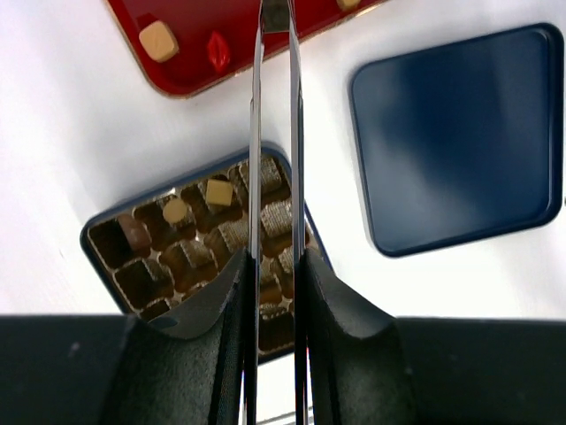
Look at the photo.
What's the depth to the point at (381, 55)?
0.301 m
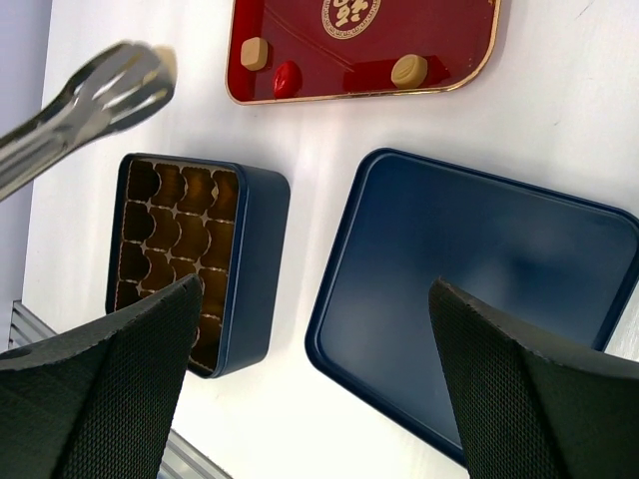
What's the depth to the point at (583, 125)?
0.228 m
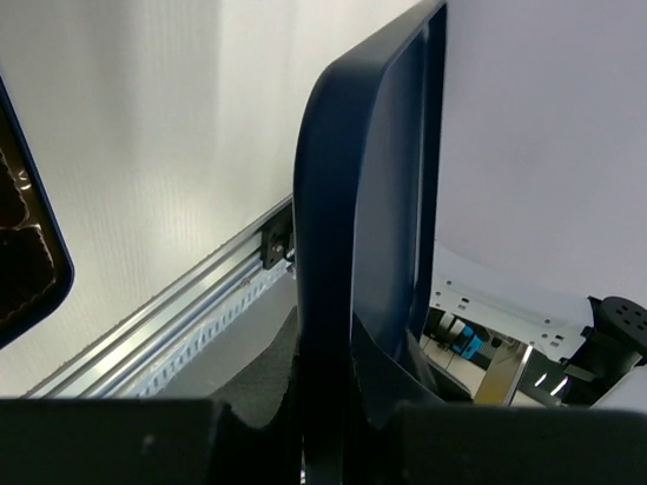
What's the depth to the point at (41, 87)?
0.222 m
